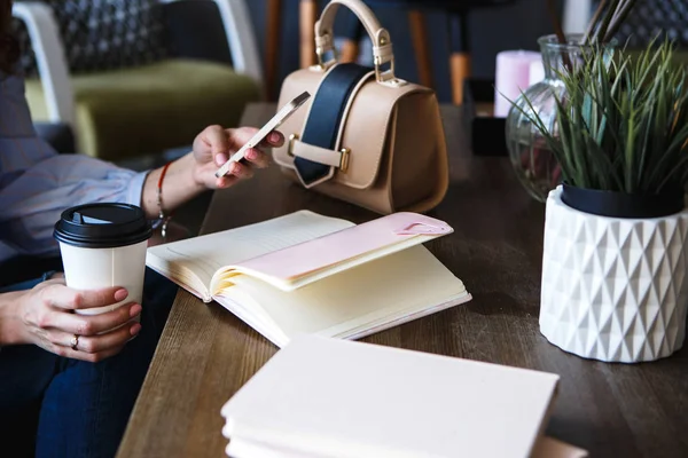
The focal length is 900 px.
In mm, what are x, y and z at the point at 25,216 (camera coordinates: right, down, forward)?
(-427, -16, 1209)

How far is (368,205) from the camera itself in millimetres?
1135

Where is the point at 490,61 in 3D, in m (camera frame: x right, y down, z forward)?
(0.64, -0.74, 3.95)

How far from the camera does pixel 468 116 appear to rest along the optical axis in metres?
1.55

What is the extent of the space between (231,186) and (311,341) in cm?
53

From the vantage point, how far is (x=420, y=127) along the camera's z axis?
1.10 m

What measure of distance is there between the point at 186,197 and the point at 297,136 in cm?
16

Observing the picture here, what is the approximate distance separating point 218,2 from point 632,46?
59.0 inches

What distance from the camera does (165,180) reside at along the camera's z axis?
3.91 feet

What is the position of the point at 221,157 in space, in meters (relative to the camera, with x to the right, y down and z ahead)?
(-0.14, -0.08, 1.06)

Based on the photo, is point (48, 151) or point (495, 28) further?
point (495, 28)

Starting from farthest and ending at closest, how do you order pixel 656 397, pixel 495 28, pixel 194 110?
pixel 495 28
pixel 194 110
pixel 656 397

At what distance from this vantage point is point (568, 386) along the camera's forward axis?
27.4 inches

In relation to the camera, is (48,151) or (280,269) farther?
(48,151)

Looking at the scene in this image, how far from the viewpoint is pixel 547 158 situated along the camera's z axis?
116cm

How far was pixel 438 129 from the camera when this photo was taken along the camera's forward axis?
1.12m

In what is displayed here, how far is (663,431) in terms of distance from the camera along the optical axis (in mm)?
640

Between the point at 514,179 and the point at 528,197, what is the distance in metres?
0.09

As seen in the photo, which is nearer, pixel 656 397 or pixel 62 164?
pixel 656 397

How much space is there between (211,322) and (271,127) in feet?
0.75

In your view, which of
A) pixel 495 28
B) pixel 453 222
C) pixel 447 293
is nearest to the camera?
pixel 447 293

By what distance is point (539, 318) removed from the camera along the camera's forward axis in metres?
0.79

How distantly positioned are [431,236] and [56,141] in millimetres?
1264
